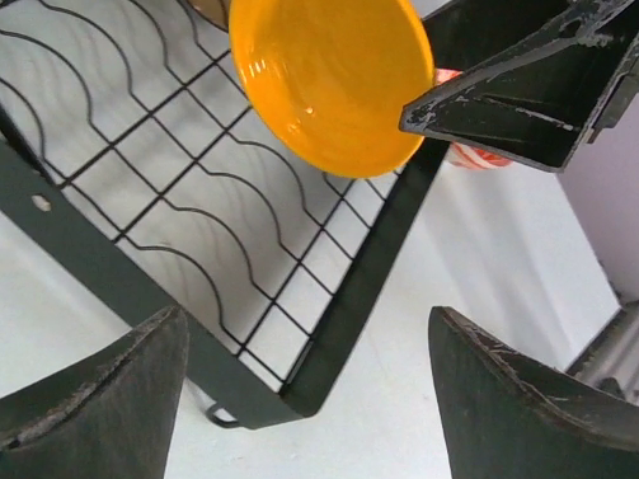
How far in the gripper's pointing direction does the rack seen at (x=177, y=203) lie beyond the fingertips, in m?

0.138m along the approach axis.

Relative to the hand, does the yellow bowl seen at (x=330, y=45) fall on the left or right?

Going by the photo, right.

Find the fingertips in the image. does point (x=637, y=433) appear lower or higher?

In the image, point (x=637, y=433) appears lower than the fingertips.

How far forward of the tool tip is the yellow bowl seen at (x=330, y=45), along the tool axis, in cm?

Approximately 16.7cm.

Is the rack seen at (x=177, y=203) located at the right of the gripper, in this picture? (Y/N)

N.

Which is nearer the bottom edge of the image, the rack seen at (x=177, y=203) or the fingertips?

The fingertips are nearer the bottom of the image than the rack seen at (x=177, y=203).

